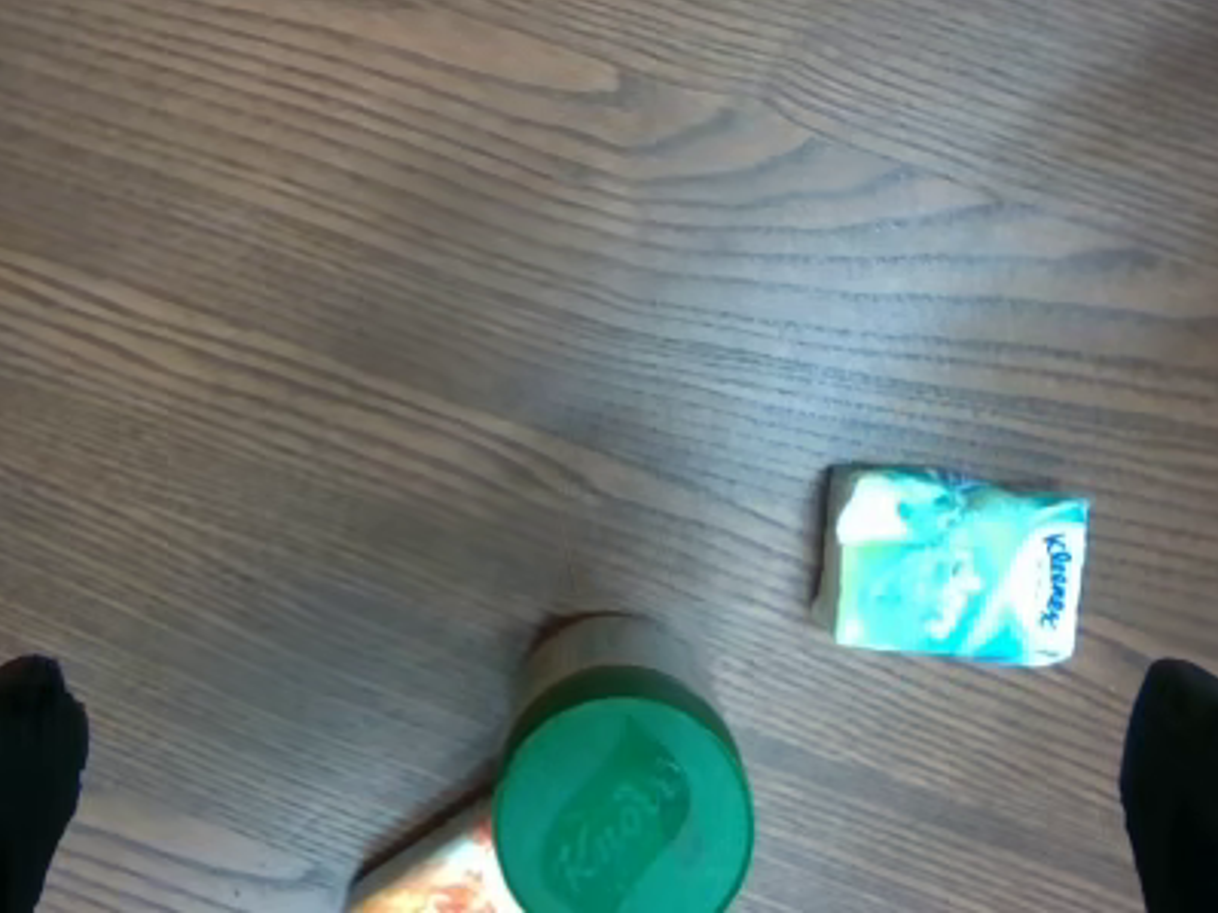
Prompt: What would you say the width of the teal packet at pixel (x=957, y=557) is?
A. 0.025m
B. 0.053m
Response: B

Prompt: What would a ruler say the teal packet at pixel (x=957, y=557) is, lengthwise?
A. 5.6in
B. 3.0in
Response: B

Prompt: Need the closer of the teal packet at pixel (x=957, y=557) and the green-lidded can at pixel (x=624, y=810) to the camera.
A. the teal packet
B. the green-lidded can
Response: B

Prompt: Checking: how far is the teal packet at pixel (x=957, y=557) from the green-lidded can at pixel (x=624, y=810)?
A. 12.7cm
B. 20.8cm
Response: A

